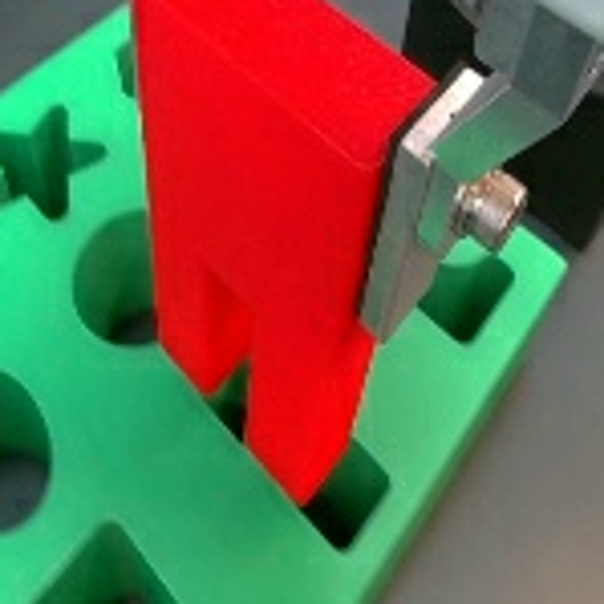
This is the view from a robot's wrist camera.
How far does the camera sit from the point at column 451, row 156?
I'd say 10.7 cm.
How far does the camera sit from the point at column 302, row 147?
I'd say 11.8 cm.
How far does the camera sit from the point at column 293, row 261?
I'd say 13.6 cm.
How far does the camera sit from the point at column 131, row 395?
I'd say 21.8 cm.
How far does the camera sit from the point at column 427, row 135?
I'd say 11.0 cm.
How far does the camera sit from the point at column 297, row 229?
I'd say 13.0 cm.
